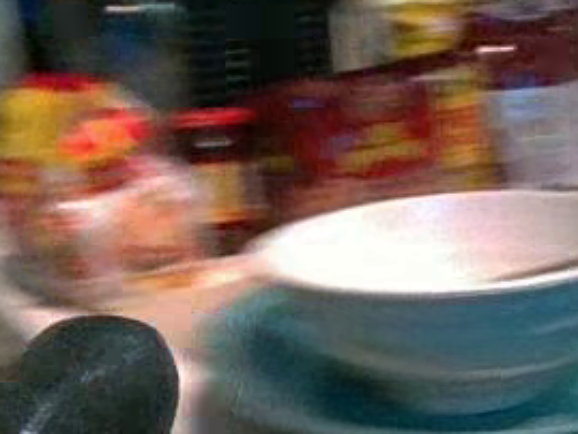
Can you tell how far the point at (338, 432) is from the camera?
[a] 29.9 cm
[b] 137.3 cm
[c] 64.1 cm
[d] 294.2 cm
[a] 29.9 cm

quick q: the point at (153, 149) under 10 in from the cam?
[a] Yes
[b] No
[b] No

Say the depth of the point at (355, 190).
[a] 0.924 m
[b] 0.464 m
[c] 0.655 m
[c] 0.655 m

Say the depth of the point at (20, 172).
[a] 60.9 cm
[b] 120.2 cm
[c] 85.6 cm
[a] 60.9 cm

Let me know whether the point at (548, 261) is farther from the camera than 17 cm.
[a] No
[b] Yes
[b] Yes

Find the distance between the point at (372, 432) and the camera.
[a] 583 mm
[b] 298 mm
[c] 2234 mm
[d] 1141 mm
[b] 298 mm

